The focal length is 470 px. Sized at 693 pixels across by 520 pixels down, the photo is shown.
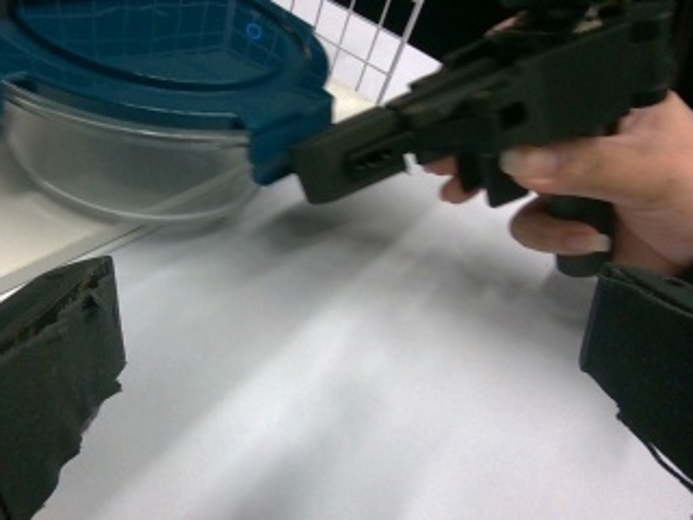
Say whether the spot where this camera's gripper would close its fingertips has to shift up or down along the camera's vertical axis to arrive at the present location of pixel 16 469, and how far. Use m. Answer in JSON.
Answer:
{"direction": "down", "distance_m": 0.017}

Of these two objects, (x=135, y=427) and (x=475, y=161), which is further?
(x=475, y=161)

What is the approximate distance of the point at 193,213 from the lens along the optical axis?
21.3 cm

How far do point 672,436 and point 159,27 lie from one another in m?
0.230

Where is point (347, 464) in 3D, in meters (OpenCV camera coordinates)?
(0.000, 0.075, 0.172)

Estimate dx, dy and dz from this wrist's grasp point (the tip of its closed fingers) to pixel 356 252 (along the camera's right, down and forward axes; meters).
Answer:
(0.005, -0.012, 0.140)

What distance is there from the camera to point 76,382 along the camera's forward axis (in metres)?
0.065

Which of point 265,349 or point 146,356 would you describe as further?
point 265,349

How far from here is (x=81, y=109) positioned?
15.5cm

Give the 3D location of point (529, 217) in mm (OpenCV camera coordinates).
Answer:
(86, -20, 229)

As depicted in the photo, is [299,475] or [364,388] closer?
[299,475]

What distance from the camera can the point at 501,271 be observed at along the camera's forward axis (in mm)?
285

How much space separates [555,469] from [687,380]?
0.150 meters

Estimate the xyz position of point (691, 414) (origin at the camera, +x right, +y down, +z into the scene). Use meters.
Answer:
(0.051, 0.023, 0.074)

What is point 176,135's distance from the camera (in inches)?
6.43

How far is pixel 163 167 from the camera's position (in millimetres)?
182

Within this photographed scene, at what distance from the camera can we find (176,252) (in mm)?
211

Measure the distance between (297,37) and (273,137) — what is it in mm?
80

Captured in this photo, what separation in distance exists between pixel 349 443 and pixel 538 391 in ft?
0.338

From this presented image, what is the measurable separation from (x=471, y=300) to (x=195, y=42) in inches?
7.46

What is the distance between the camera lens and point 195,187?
0.651 feet

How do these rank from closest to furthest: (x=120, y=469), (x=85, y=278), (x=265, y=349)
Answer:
(x=85, y=278) → (x=120, y=469) → (x=265, y=349)

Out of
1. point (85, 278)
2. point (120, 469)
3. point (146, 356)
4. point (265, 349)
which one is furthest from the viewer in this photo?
point (265, 349)

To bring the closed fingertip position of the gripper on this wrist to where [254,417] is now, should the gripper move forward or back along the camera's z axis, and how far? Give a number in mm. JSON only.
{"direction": "forward", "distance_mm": 58}

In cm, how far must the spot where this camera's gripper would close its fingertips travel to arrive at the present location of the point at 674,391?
6.4

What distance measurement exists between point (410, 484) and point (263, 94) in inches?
6.31

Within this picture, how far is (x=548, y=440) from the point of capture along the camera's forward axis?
0.692 feet
